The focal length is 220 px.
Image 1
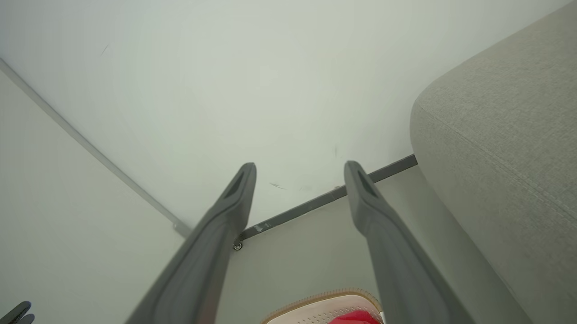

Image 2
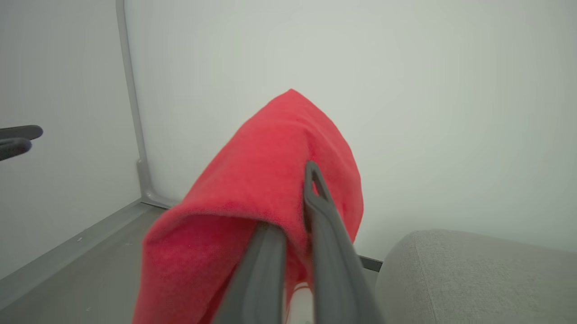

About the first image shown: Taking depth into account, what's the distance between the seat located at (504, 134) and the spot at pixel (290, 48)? Around 53.7 centimetres.
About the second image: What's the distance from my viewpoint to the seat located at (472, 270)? Depth: 35.8 centimetres.
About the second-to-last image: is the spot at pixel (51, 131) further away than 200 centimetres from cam no
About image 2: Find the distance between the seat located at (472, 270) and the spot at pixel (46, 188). ~107.9 centimetres
